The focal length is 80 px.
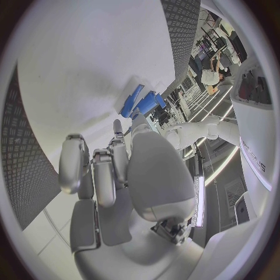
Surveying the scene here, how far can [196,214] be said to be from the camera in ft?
1.411

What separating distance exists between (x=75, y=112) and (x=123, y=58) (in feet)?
0.217

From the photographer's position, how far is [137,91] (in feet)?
0.342

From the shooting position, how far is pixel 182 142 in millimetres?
391

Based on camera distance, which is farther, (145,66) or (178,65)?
(178,65)

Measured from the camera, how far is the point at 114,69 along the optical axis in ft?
0.209

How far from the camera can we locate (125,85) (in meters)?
0.097

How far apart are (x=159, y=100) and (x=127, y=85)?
0.544ft

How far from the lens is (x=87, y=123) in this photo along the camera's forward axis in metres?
0.099

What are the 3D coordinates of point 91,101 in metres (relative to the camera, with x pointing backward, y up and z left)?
(-0.075, 0.034, 0.050)

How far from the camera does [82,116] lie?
0.080 m

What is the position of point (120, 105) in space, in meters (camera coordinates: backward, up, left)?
(-0.120, 0.044, 0.026)

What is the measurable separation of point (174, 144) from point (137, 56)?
387mm

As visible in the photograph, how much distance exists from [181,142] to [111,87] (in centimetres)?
41.8

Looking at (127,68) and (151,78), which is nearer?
(127,68)

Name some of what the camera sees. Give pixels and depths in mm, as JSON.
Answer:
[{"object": "blue blocks", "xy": [142, 103], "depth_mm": 140}]

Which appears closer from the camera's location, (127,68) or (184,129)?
(127,68)

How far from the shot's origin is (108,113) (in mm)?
129
